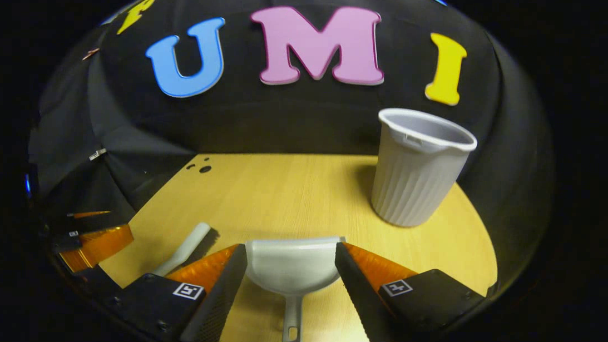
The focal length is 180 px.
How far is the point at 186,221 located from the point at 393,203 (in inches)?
19.80

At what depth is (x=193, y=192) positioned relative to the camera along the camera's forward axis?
0.48m

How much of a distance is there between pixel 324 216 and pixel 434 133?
1.175 ft

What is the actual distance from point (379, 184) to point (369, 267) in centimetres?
30.2

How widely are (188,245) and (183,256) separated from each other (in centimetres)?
3.0

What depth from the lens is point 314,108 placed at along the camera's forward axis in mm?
484

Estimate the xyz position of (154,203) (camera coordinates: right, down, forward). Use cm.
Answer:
(-49.6, 12.4, 43.0)

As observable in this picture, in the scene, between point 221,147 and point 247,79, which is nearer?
point 247,79

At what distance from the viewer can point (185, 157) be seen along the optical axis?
633 mm

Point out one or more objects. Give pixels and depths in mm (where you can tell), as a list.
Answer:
- white ribbed garbage bin (415, 173): 267 mm
- dustpan (291, 267)
- pale wood counter (287, 189): 498 mm

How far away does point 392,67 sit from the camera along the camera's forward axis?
341 mm

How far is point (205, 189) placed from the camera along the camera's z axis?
49.2 centimetres

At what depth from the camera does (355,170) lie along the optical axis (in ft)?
1.88

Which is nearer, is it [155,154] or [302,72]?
[302,72]

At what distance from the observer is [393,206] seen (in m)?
0.34

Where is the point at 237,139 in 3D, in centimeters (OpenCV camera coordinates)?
(-23.0, -12.7, 58.3)

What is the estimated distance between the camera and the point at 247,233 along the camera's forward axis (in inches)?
14.25

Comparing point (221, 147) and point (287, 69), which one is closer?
point (287, 69)
